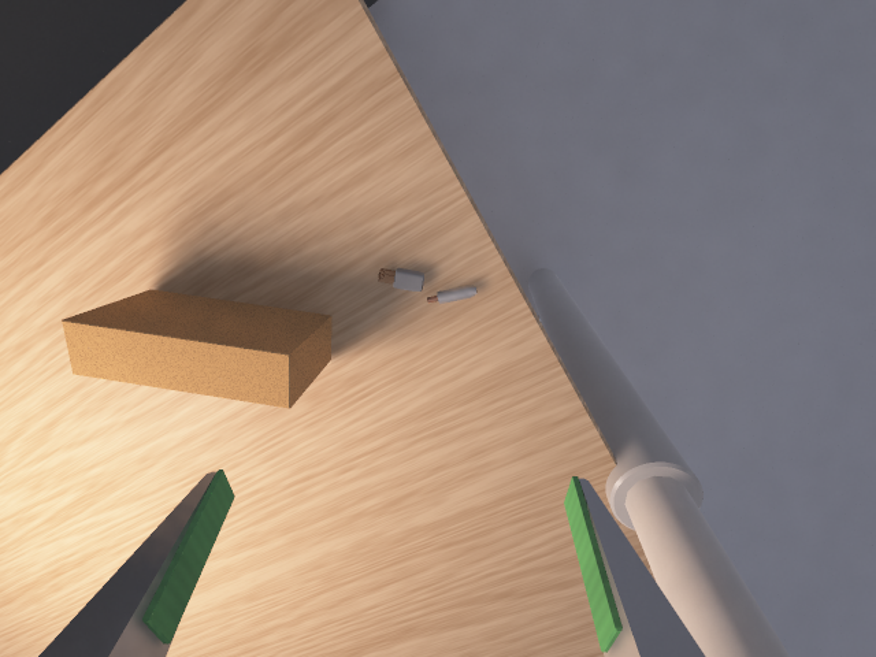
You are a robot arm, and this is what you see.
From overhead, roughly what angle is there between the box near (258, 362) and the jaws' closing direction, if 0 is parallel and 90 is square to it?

Approx. 6 deg.

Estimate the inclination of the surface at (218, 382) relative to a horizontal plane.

Approx. 0 deg.

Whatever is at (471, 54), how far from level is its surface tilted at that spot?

Approx. 0 deg.

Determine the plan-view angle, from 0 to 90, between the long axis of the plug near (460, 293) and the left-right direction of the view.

Approx. 14 deg.

